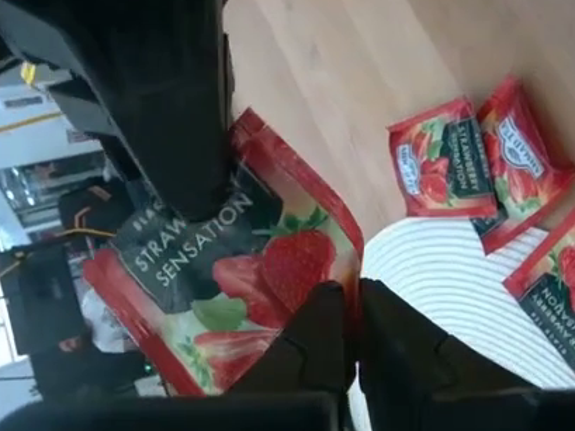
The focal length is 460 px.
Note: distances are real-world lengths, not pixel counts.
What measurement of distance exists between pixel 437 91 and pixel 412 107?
2.4 centimetres

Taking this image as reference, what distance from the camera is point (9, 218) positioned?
3621mm

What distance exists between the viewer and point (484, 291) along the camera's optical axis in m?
0.261

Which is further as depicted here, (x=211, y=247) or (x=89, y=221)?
(x=89, y=221)

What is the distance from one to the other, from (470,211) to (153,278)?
0.617 feet

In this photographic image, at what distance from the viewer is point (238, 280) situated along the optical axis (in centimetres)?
11.1

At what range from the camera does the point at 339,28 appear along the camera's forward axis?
324mm

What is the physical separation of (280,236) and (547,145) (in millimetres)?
158

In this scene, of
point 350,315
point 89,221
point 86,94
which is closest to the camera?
point 350,315

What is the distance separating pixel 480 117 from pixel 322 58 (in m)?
0.157

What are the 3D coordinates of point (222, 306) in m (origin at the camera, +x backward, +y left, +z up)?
(-0.111, 0.016, -0.022)

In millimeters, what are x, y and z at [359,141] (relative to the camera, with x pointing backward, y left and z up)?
(-338, -53, 56)

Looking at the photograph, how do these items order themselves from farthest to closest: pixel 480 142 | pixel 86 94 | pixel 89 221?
1. pixel 89 221
2. pixel 480 142
3. pixel 86 94

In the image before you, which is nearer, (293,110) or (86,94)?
(86,94)

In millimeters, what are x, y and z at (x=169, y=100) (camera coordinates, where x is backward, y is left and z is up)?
(-110, 28, 28)

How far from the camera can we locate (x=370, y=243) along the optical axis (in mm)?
353

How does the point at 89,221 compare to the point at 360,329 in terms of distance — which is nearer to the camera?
the point at 360,329

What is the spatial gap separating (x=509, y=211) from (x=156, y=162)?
7.30 inches

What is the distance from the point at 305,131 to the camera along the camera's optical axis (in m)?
0.404

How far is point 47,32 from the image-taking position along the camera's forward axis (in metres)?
0.111

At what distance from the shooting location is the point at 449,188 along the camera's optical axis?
0.253 m

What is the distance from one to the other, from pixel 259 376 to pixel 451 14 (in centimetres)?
23.3

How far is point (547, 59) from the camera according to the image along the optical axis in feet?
0.642
